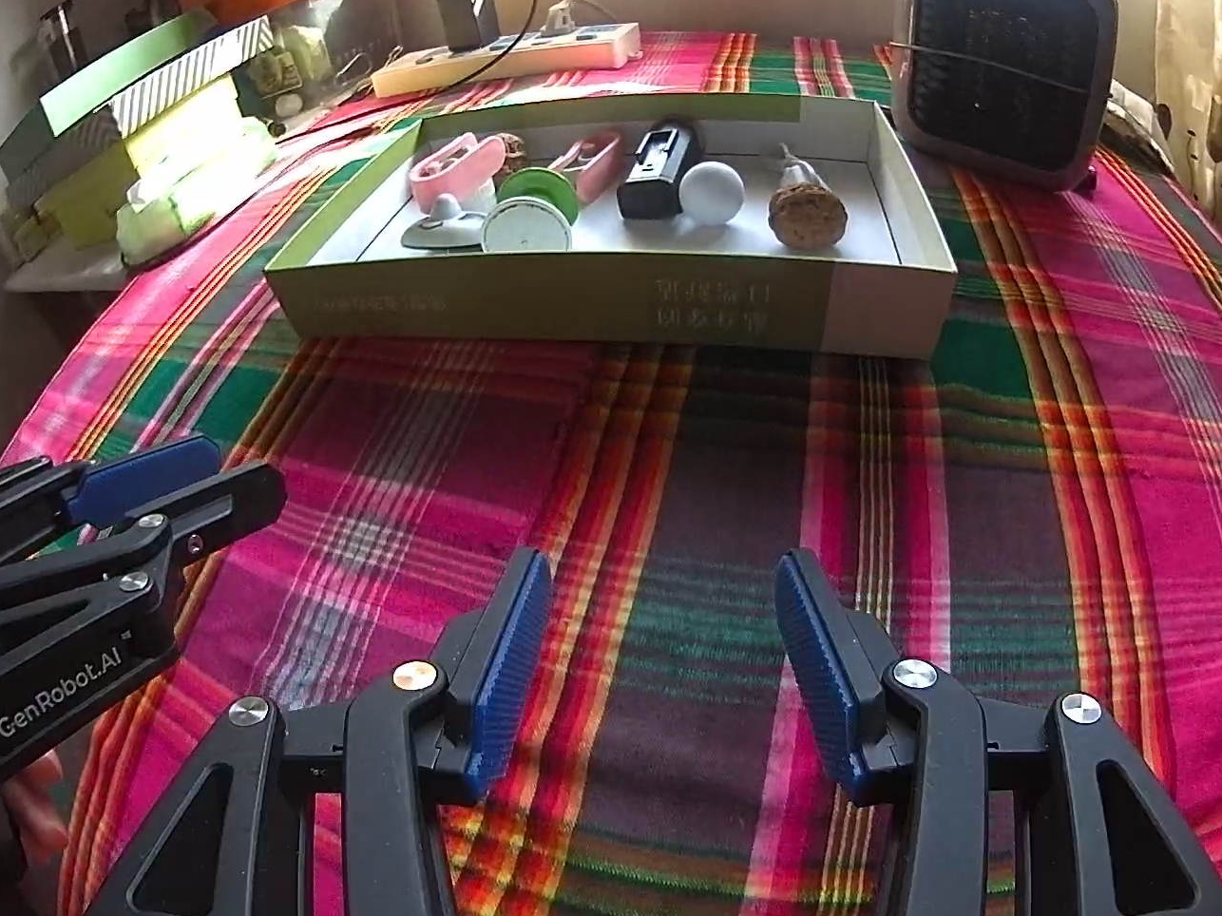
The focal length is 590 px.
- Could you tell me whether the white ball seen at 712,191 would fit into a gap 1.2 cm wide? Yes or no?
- No
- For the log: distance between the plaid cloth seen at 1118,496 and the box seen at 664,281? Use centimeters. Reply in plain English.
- About 15.3 cm apart.
